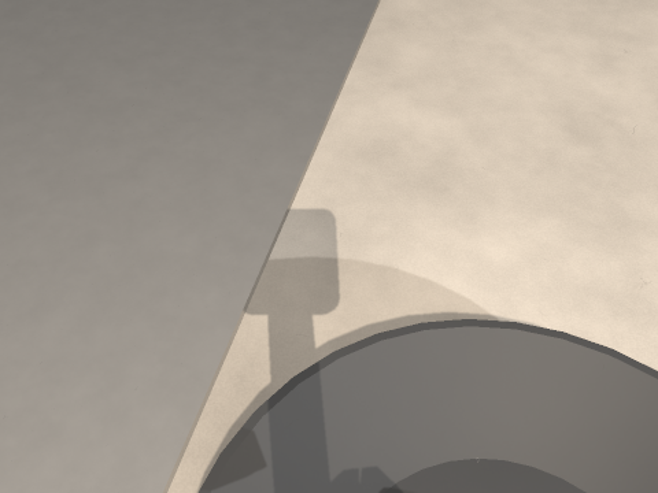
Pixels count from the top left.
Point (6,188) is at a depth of 1.4 meters.
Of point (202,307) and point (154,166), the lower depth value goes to point (202,307).
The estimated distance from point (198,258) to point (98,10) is 1.1 meters.
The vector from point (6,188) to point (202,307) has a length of 0.6 meters.
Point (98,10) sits 2.0 meters from the camera.
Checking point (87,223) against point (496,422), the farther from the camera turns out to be point (87,223).
